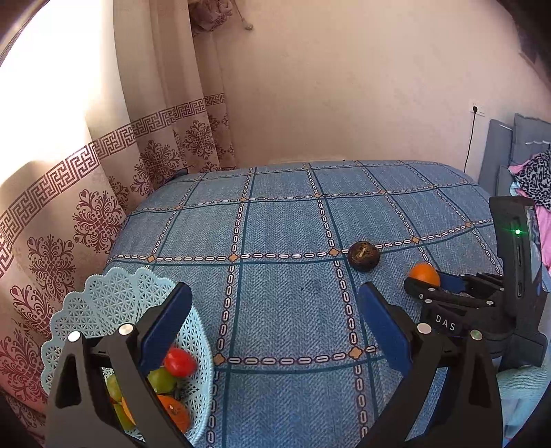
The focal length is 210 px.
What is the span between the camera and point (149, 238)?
1.001 feet

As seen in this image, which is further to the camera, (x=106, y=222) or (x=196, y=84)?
(x=196, y=84)

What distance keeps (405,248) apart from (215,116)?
96.7cm

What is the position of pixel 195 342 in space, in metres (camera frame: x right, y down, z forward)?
(-0.065, 0.098, 0.151)

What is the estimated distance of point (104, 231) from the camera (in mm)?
314

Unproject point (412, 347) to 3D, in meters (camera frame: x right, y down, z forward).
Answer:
(0.054, 0.047, 0.058)

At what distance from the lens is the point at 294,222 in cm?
30.7

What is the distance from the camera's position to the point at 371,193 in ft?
1.16

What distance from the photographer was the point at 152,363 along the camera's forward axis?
6.1cm

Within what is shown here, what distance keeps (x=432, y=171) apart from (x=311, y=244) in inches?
15.33

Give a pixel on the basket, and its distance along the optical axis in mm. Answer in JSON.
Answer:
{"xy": [114, 310], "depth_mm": 181}

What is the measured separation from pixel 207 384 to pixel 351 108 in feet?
3.70

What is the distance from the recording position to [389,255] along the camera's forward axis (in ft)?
0.80

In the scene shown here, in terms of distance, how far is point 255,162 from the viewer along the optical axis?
43.47 inches

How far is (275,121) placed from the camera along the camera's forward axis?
3.164 ft

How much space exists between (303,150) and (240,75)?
506 millimetres

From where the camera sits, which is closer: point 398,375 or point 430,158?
point 398,375
